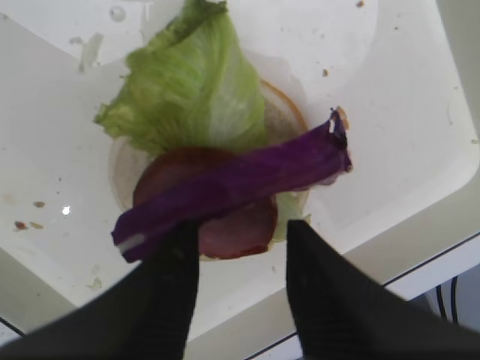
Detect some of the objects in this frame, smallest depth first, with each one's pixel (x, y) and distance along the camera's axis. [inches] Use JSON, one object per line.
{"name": "purple cabbage piece", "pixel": [320, 154], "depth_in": 4.9}
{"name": "green lettuce leaf", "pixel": [193, 84], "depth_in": 5.5}
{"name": "ham slice", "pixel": [249, 229], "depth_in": 5.6}
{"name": "round bread slice", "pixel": [249, 230], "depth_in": 5.6}
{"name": "green lettuce leaf", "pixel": [289, 207], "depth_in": 6.3}
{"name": "white plastic tray", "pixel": [413, 139], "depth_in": 7.5}

